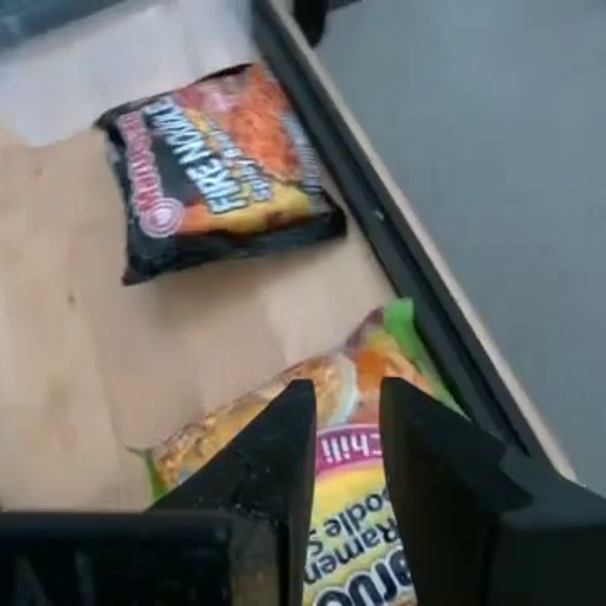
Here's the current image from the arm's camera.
Q1. How far away does the black frame rail at pixel 406,288 sit from the point where this was shot? In millimeters, please. Reply in plain English.
A1. The range from the camera to the black frame rail at pixel 406,288 is 269mm.

Q2. Say whether the black frame rail at pixel 406,288 is left of the gripper.
A2. No

